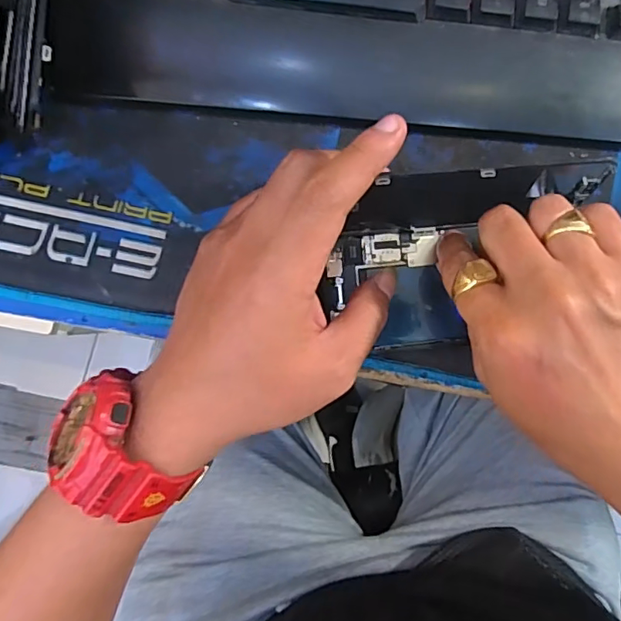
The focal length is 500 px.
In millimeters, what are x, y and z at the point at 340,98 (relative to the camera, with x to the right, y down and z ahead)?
(18, -122, 278)

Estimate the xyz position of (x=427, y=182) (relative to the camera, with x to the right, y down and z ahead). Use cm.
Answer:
(6.7, -7.3, 27.0)

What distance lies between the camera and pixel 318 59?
0.271m

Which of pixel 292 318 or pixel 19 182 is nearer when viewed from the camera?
pixel 292 318

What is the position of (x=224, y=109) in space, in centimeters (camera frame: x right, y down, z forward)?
(-4.6, -11.4, 28.6)

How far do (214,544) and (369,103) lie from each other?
1.330 feet

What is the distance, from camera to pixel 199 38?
0.884 ft

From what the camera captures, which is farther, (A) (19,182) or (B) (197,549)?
(B) (197,549)

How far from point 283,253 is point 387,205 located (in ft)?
0.313

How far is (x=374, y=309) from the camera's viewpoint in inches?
9.57

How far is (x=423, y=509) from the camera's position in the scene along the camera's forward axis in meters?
0.536

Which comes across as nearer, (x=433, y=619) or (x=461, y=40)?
(x=461, y=40)

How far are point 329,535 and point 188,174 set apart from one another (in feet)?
1.307

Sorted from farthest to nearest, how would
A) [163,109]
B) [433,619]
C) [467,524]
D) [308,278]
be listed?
[467,524] → [433,619] → [163,109] → [308,278]

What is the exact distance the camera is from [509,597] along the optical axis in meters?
0.375

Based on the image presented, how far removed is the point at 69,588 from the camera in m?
0.257

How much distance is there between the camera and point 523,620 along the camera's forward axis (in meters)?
0.354

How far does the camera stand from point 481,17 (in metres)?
0.251

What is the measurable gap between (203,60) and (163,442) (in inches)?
7.64

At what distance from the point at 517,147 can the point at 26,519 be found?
0.318 m

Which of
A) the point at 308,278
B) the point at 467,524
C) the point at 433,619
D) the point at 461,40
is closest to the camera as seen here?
the point at 308,278

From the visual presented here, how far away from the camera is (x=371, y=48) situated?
10.42 inches

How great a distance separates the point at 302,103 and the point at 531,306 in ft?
0.571
